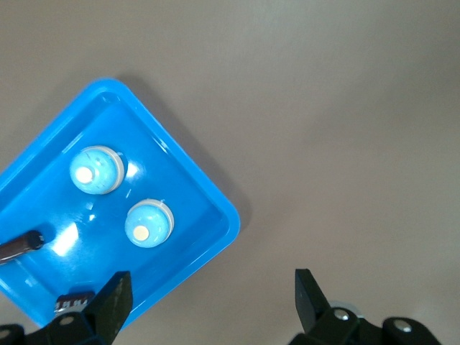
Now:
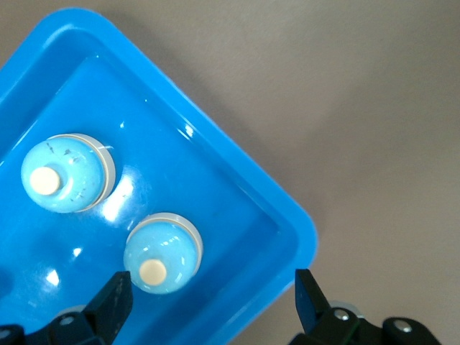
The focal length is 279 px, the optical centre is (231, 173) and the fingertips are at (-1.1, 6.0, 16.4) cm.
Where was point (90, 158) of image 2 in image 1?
[109, 163]
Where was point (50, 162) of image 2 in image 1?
[88, 165]
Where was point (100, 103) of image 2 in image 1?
[118, 129]
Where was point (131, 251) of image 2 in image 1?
[129, 220]
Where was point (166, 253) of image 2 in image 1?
[149, 223]
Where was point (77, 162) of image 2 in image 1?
[103, 165]
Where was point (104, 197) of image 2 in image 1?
[116, 186]
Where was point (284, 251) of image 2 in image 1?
[222, 229]
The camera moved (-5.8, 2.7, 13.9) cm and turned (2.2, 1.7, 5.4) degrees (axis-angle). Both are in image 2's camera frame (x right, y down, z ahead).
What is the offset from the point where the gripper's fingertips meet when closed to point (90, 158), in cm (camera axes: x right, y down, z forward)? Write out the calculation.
In image 1: (109, 163)
Lens distortion: small
Without the rotation = (109, 163) rotated by (-2.2, -1.7, -5.4) degrees = (99, 186)
Disparity in y = 186 − 158 = 28 px
Pixels from centre = 186 − 173 = 13 px
Depth = (focal length × move down − pixels from centre × move ahead) / disparity = (279 × 2.7 − 13 × 13.9) / 28 = (753.3 − 180.7) / 28 = 572.6 / 28 = 20.4 cm
Right of the camera = (x − centre x) × depth / focal length = (90 − 231) × 20.4 / 279 = -10.3 cm
Down from the camera = (y − centre y) × depth / focal length = (158 − 173) × 20.4 / 279 = -1.1 cm
From the fingertips = (right, down, depth) − fingertips = (-10.3, -1.1, 20.4) − (-1.1, 6.0, 16.4) = (-9.2, -7.1, 4.0) cm
Between the fingers? no
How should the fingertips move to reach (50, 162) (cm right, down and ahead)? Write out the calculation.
In image 1: (88, 165)
Lens distortion: small
Without the rotation = (88, 165) rotated by (-2.2, -1.7, -5.4) degrees = (78, 190)
Disparity in x = 78 − 50 = 28 px
Pixels from centre = 78 − 231 = -153 px
Depth = (focal length × move right − pixels from centre × move ahead) / disparity = (279 × (-5.8) − (-153) × 13.9) / 28 = (-1618.2 − (-2126.7)) / 28 = 508.5 / 28 = 18.2 cm
Right of the camera ≈ -12.0 cm
Down from the camera ≈ -0.7 cm
From the fingertips = (right, down, depth) − fingertips = (-12.0, -0.7, 18.2) − (-1.1, 6.0, 16.4) = (-10.9, -6.7, 1.8) cm
Between the fingers? no
